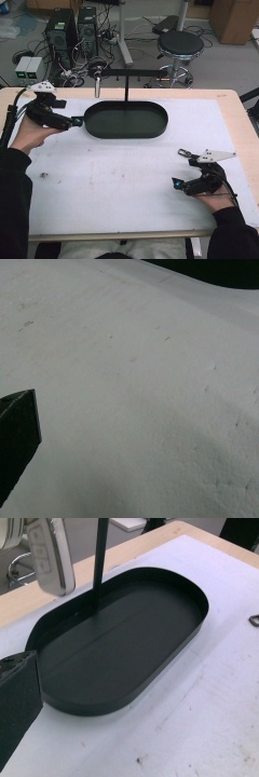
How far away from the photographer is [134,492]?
0.378ft

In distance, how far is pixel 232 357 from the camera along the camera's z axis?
160 mm

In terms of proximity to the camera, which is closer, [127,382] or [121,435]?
[121,435]

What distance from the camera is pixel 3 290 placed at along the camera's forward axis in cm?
25.2

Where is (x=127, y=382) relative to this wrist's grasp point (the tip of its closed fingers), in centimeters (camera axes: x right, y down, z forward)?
(-0.8, -1.0, 4.4)

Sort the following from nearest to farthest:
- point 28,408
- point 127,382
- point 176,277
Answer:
point 28,408 < point 127,382 < point 176,277

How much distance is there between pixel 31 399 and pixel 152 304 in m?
0.153

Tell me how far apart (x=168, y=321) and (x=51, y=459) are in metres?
0.134

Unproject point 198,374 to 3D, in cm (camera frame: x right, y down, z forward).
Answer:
(4.5, -1.0, 15.4)

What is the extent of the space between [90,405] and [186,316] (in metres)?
0.107

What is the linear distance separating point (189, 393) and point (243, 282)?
0.123 meters

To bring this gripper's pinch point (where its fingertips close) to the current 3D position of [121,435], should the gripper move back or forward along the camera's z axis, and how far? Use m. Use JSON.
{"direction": "forward", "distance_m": 0.022}

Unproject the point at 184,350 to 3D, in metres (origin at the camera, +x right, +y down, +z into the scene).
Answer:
(0.040, -0.027, 0.168)

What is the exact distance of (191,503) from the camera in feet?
0.360

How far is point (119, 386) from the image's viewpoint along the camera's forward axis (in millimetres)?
155

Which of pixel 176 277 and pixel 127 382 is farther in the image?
pixel 176 277

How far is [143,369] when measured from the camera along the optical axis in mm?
162

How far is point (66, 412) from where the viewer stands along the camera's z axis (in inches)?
5.82

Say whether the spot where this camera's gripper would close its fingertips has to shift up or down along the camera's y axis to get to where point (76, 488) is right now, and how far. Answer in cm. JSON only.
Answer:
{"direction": "down", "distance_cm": 4.5}

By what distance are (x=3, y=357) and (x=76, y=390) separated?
0.076 metres

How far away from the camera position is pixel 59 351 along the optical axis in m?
0.182

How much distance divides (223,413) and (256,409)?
1.8 cm

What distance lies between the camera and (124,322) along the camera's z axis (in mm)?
195

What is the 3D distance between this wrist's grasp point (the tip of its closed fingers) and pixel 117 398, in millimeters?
40

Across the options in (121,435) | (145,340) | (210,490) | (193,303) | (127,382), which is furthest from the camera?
(193,303)

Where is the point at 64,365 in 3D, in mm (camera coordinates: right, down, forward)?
(-48, -17, 173)

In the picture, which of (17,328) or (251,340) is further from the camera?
(17,328)
